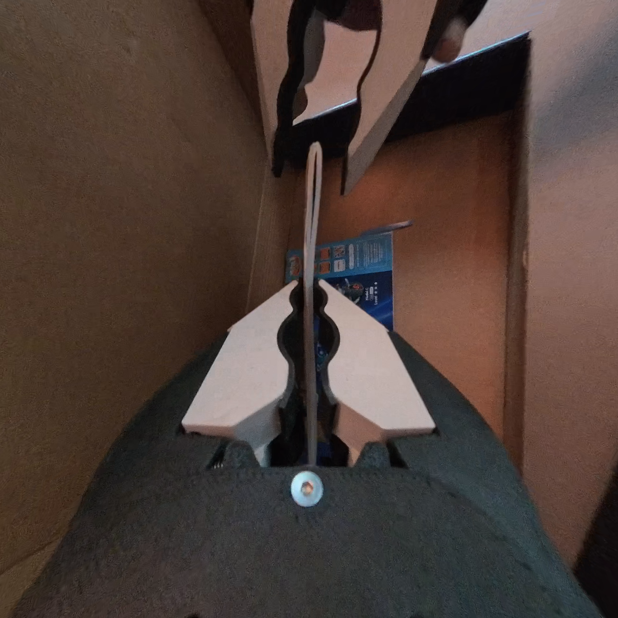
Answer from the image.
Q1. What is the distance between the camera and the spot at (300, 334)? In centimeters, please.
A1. Approx. 19.2 cm

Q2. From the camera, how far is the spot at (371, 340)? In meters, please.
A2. Approx. 0.091 m

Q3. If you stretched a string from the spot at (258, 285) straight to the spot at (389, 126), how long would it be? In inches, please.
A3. Approx. 7.1 in

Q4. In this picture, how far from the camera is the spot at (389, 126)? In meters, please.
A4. Approx. 0.126 m

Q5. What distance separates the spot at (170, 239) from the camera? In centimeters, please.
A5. Approx. 16.7 cm

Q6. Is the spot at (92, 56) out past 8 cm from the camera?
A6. Yes

